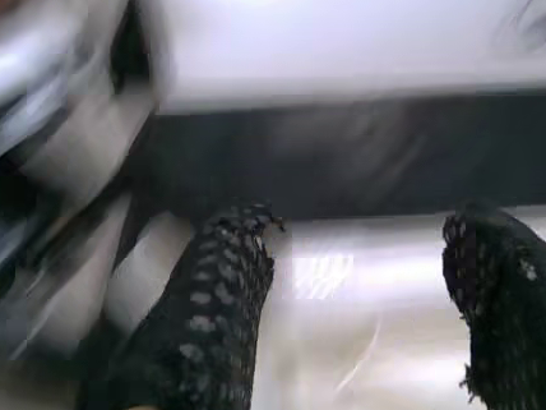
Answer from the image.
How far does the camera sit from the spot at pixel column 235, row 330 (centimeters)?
7
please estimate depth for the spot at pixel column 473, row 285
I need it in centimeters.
8
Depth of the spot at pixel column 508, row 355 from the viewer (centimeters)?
7
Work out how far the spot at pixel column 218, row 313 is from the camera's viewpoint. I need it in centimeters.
7
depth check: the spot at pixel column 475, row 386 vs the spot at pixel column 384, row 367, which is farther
spot at pixel column 384, row 367
